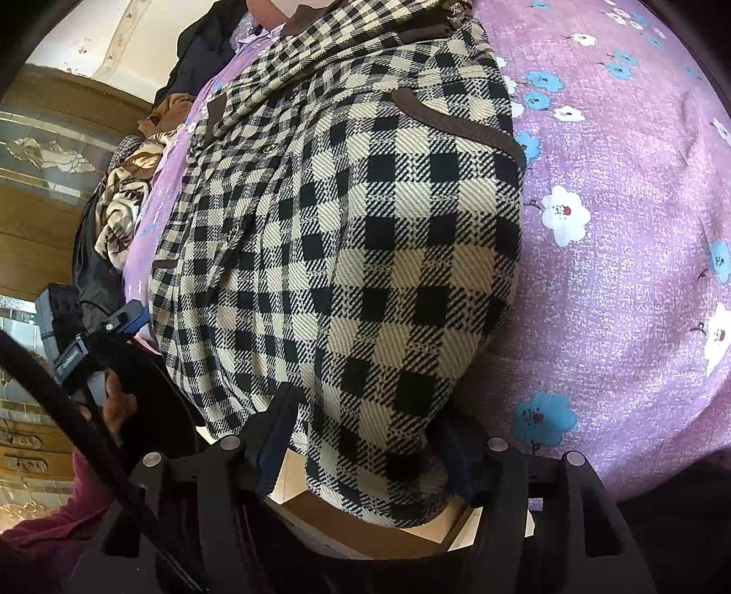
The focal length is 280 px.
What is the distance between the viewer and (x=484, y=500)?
61mm

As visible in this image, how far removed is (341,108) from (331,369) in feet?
0.452

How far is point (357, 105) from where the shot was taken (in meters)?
0.120

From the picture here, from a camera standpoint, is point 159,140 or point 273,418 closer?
point 273,418

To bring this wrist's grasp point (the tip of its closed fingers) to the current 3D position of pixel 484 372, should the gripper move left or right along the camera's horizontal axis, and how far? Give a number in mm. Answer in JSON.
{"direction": "right", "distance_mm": 52}

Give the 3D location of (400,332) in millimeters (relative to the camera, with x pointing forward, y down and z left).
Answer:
(92, 6, -13)

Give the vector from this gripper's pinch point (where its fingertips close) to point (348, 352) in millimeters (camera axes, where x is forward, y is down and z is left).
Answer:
(-29, -23, 6)

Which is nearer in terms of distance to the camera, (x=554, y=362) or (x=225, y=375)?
(x=554, y=362)

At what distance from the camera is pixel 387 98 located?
11.5 cm

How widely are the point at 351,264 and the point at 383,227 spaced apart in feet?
0.060

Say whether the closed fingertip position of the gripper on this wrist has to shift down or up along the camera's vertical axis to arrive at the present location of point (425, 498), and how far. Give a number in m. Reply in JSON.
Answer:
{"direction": "down", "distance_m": 0.034}

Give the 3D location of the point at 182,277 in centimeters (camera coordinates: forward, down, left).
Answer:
(20.9, -3.3, 15.6)

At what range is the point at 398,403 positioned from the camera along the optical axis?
89 mm

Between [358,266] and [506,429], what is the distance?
94 mm

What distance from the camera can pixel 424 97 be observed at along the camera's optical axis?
0.362 feet

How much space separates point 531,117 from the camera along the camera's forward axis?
0.343 feet

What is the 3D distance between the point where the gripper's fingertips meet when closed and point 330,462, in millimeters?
38

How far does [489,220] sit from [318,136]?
11.0cm

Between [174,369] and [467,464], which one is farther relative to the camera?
[174,369]

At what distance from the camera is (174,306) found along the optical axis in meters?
0.260

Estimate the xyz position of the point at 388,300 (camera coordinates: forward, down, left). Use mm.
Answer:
(96, -5, -9)

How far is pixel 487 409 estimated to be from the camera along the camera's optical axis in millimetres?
110

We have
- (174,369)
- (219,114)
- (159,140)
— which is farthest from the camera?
(159,140)

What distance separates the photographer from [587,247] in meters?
0.086

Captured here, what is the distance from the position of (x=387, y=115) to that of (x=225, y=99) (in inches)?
13.56

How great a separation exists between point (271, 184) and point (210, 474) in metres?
0.186

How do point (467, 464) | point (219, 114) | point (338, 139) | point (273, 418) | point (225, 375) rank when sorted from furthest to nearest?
point (219, 114) → point (225, 375) → point (338, 139) → point (273, 418) → point (467, 464)
